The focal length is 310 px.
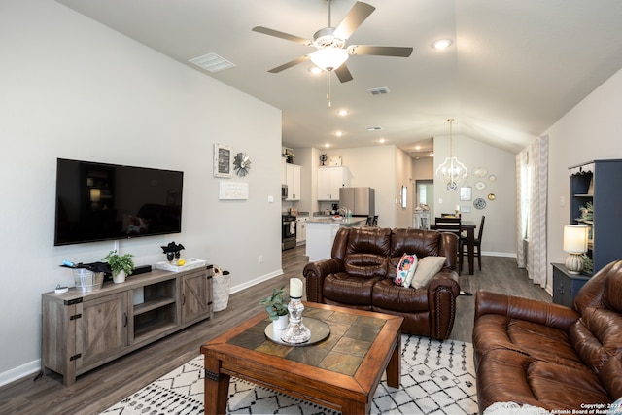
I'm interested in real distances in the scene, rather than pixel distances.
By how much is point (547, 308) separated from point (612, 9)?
2.05 m

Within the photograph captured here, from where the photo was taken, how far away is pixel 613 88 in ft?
9.04

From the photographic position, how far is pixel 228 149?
173 inches

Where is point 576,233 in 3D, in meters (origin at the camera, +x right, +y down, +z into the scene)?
(2.43, 0.24, 2.85)

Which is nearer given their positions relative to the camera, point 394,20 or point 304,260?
point 394,20

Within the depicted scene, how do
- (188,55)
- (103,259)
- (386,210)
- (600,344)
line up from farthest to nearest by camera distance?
1. (386,210)
2. (188,55)
3. (103,259)
4. (600,344)

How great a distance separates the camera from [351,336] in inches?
78.1

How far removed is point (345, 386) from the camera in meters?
1.45

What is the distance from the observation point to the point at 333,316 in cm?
234

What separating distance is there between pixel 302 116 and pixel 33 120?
4.10 metres

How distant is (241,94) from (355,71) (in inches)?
69.2

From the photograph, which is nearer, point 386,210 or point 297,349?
point 297,349

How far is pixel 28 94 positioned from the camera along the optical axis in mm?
2453

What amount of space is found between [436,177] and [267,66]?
563 centimetres

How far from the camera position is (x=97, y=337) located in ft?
8.04

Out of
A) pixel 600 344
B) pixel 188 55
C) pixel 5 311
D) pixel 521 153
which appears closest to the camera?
pixel 600 344

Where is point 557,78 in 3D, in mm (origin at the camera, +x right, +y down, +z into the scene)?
(2439, -1280, 3090)

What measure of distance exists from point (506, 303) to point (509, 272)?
402cm

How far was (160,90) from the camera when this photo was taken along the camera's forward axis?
3482 mm

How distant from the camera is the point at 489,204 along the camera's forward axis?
7480 mm

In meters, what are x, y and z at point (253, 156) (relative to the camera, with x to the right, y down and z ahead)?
(-0.90, -0.79, 4.88)

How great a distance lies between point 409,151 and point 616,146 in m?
7.61
